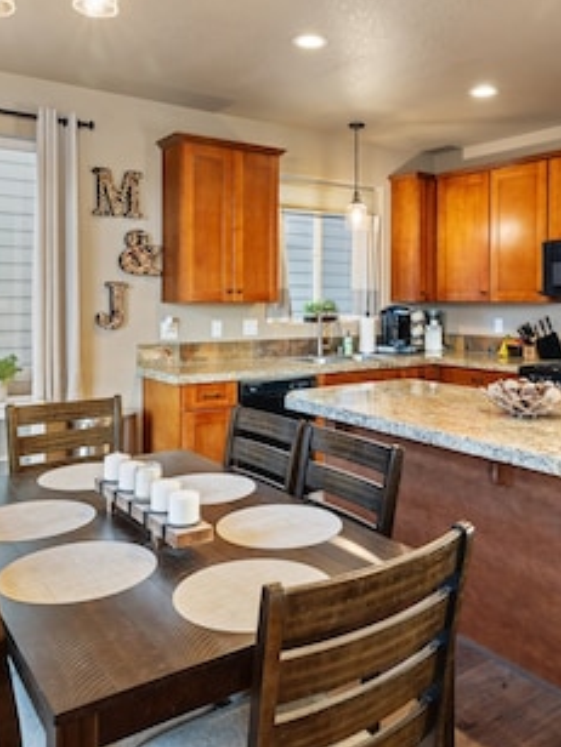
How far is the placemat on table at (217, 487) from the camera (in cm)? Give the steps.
Opposite edges: (179, 485), (257, 485)
True size ≈ 23.9 cm
Size in pixels = 257 - 179 = 78 px
Focal length ≈ 670 px
Distance from the camera = focal length · true size / size in pixels = 670 · 23.9 / 78 = 205.3 cm
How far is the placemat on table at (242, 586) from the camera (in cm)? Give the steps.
Opposite edges: (180, 581), (324, 580)
True size ≈ 29.4 cm
Size in pixels = √((324 - 180)² + (581 - 580)²) = 144 px
Distance from the camera = focal length · true size / size in pixels = 670 · 29.4 / 144 = 136.8 cm
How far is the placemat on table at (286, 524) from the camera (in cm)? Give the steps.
Opposite edges: (215, 526), (343, 526)
True size ≈ 32.9 cm
Size in pixels = 343 - 215 = 128 px
Distance from the camera = focal length · true size / size in pixels = 670 · 32.9 / 128 = 172.2 cm
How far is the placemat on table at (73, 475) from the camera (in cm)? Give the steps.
Opposite edges: (36, 481), (101, 475)
True size ≈ 21.0 cm
Size in pixels = √((101 - 36)² + (481 - 475)²) = 65 px
Distance from the camera = focal length · true size / size in pixels = 670 · 21.0 / 65 = 216.5 cm
